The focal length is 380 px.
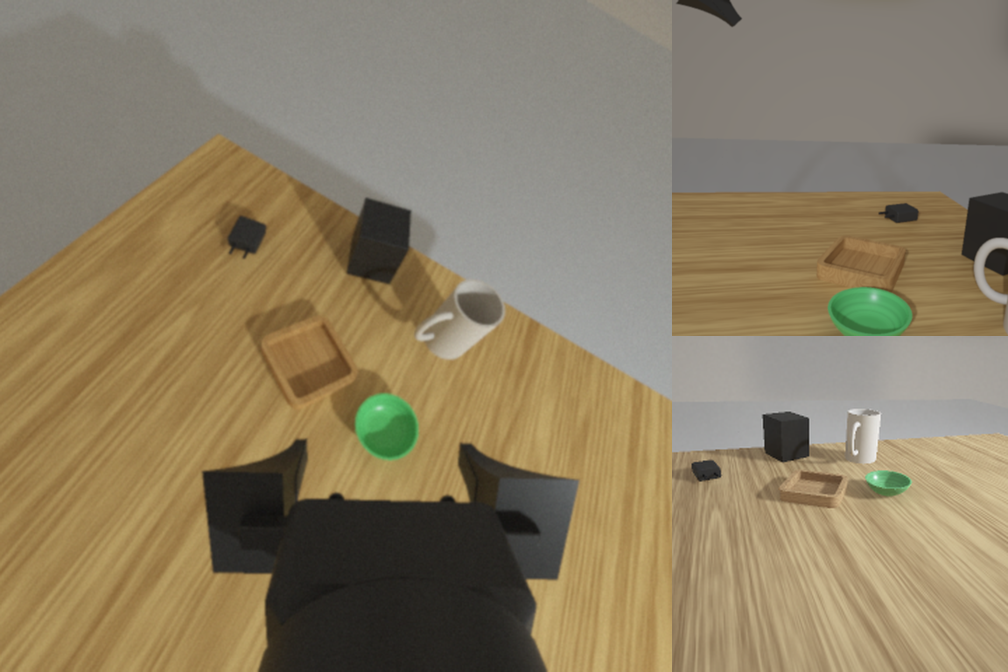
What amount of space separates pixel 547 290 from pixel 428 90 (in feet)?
4.14

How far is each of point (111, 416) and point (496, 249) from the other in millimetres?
1506

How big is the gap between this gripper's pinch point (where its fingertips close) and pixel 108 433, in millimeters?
356

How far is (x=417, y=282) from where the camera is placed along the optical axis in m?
0.58

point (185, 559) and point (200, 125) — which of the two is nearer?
point (185, 559)

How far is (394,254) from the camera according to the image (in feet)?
1.65

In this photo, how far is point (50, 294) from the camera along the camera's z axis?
46.6cm

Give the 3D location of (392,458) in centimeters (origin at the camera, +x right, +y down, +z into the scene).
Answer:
(6.8, 14.0, 42.6)

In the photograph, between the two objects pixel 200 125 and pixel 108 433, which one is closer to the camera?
pixel 108 433

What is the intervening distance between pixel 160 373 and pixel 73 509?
147 mm

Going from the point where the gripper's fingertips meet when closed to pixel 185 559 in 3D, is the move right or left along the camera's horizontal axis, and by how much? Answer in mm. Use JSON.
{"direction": "left", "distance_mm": 162}

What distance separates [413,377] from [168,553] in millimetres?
330

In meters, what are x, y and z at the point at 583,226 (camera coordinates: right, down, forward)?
(1.201, -0.530, 1.720)

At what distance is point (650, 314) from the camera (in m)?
1.54

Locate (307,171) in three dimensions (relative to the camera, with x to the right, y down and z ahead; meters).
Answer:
(-0.102, -0.651, 1.513)

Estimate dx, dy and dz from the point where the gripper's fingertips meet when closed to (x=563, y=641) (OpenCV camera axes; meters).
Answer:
(0.230, 0.285, 0.228)

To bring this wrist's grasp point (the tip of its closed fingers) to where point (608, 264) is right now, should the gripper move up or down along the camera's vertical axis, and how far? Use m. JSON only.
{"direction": "up", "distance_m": 0.384}

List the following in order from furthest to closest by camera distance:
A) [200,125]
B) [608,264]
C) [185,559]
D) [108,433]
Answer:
[608,264] → [200,125] → [108,433] → [185,559]

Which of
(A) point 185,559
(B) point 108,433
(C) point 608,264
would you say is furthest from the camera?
(C) point 608,264

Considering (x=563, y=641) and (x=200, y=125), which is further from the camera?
(x=200, y=125)

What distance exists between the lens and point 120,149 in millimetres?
1382

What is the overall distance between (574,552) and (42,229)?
1484mm

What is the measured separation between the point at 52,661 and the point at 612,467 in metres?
0.65

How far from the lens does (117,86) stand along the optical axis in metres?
1.51

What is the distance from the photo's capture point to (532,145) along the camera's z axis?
6.353ft

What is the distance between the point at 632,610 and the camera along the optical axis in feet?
1.38

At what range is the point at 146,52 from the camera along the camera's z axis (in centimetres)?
163.1
